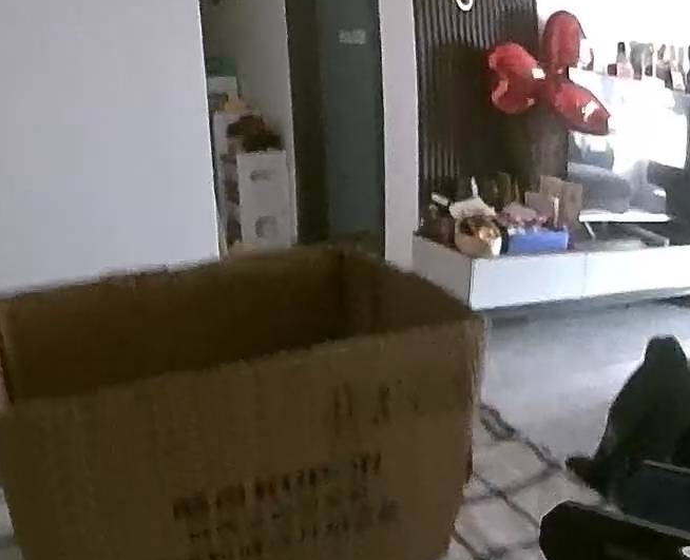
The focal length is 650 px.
Query: Checking: how far is the spot at [677, 425] from my camera right now in millimetres? No need to be exact. Just the number.
Result: 490
Query: Please determine how far apart the spot at [353, 122] and the spot at [141, 330] are. I need it in millimetres. No need to be exact. Just the number.
Result: 2943
Query: Estimate the real-world distance between the spot at [169, 343] and the spot at [296, 420]. I need it in millimetres. No need to be exact. Just the number.
Result: 142
Query: Find the distance between the spot at [353, 122] and the camera. I need it in millimetres. No need to be exact. Just the number.
Result: 3188
Query: I wonder if the spot at [434, 243] is further away from the camera than the spot at [1, 169].
Result: yes
Query: Work out how far the spot at [296, 420] is from the camera's viewpoint. I need it in millimetres. No need to be exact. Just the number.
Result: 265
Query: How far from the camera would you say the spot at [141, 330] is in millimetres? No need to be exact. Just the number.
Result: 366
